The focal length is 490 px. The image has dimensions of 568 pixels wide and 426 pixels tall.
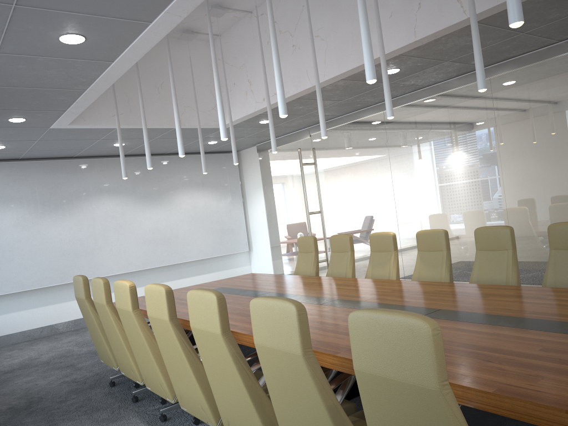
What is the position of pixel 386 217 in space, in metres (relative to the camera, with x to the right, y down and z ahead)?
(1.82, 0.08, 8.76)

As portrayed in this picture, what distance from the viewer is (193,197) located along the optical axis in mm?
11568

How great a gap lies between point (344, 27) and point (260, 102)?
2024mm

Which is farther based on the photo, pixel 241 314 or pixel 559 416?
pixel 241 314

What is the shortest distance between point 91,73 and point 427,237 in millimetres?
4180

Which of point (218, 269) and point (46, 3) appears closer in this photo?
point (46, 3)

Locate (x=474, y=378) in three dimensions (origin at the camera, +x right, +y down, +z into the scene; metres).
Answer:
(0.95, 0.83, 2.46)

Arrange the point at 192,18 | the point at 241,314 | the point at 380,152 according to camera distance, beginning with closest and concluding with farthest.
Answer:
the point at 241,314 → the point at 192,18 → the point at 380,152

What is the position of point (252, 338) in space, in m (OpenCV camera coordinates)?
(-0.26, 1.01, 3.94)

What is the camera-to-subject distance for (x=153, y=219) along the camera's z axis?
1095 centimetres

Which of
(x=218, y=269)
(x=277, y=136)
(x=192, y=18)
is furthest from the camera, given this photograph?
(x=218, y=269)

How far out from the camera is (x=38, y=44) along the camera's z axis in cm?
413

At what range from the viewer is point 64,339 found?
919cm

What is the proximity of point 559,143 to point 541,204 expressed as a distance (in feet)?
2.70

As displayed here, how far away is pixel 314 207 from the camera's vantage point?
10.3m

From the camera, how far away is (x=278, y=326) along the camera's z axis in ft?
8.23

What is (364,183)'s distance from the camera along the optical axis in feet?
29.9

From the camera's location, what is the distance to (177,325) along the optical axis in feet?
12.2

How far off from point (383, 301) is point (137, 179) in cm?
762

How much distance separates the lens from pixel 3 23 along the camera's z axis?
3661 millimetres

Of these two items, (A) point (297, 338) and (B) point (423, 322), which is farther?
(A) point (297, 338)

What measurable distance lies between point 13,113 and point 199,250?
595 cm

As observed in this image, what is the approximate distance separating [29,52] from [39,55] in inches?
4.0
